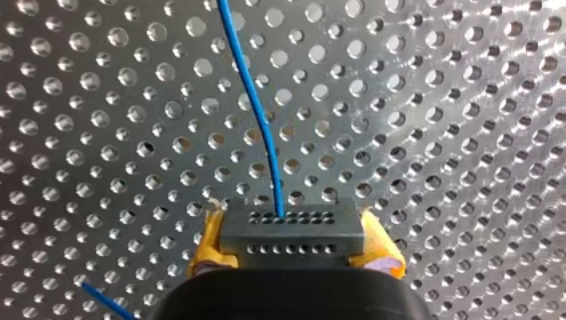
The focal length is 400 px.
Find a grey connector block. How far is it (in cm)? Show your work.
Position in the image: (311, 239)
Edges: (220, 233), (362, 233)
Size in pixels = 362 − 220 = 142 px
Actual size ≈ 4.1 cm
Depth = focal length × actual size / size in pixels = 400 × 4.1 / 142 = 11.5 cm
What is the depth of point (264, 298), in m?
0.079
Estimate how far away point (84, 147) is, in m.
0.224
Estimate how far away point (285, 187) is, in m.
0.235
